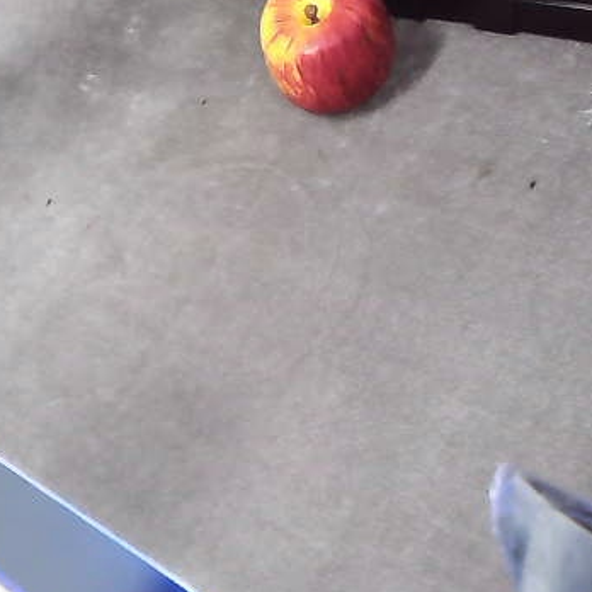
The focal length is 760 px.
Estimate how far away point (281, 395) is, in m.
0.385
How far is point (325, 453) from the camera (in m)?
0.363
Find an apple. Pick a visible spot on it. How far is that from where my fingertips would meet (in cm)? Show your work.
Where the fingertips would meet: pixel (235, 485), depth ~ 13.4 cm
Apple: pixel (327, 26), depth ~ 39.6 cm
Ahead = object depth - fingertip depth = 39.6 - 13.4 = 26.2 cm
Right of the fingertips ~ 4.7 cm
Down from the fingertips ~ -18.6 cm
Distance = sqrt(ahead**2 + right**2 + down**2) = sqrt(26.2**2 + 4.7**2 + (-18.6)**2) = 32.5 cm
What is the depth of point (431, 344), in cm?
36.7
